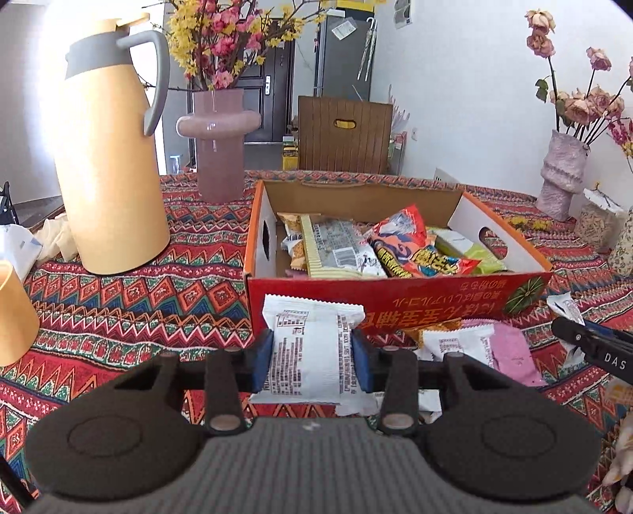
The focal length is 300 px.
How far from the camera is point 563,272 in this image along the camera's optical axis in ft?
1.213

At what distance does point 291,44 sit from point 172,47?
4509mm

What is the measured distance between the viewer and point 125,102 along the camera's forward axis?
0.234 metres

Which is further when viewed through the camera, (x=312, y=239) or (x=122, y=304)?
(x=312, y=239)

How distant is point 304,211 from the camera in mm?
422

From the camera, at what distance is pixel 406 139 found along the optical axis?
6.304 ft

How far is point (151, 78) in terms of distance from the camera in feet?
6.349

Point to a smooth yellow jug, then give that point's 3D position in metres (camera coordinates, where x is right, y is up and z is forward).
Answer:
[111,174], at (-0.218, 0.097, 0.256)

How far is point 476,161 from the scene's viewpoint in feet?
3.853

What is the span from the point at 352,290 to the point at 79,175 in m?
0.307

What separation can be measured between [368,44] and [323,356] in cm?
320.6

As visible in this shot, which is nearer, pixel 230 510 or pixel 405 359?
pixel 230 510

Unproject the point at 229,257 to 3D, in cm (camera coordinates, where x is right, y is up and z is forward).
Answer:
(-10.1, 0.8, 35.2)

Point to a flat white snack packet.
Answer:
(313, 350)

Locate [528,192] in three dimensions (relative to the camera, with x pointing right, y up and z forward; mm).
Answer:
(803, 265, 863)

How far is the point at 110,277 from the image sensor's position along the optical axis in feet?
1.002

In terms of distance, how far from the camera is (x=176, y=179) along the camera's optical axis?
1.994 ft

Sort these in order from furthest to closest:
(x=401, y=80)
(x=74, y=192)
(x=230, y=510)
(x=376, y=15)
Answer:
(x=376, y=15) > (x=401, y=80) > (x=74, y=192) > (x=230, y=510)

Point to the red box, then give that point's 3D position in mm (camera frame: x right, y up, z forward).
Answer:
(396, 295), at (67, -25, 230)

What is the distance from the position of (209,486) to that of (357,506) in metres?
0.026
